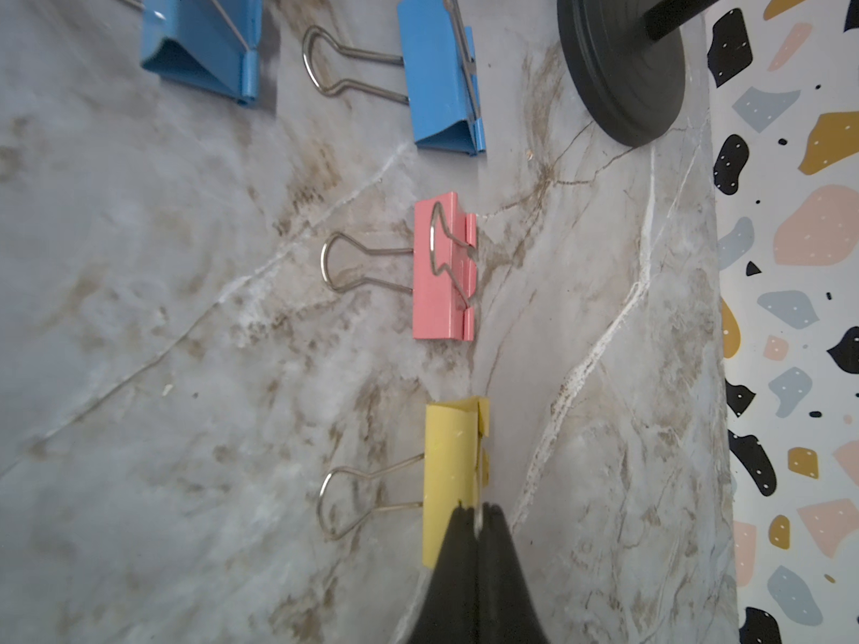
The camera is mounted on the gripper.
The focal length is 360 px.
Estimate the actual length of the pink clip at pixel 445,229. Report lengths in cm. No need to be exact. Spell it out.
five centimetres
Checking: how far is the round black stand from my camera right now (cm)? No need to be exact. Spell it out.
twenty centimetres
From where this photo was taken, how far away is the pink clip at pixel 445,229 (cm)? No need to be exact. Spell it out.
thirteen centimetres
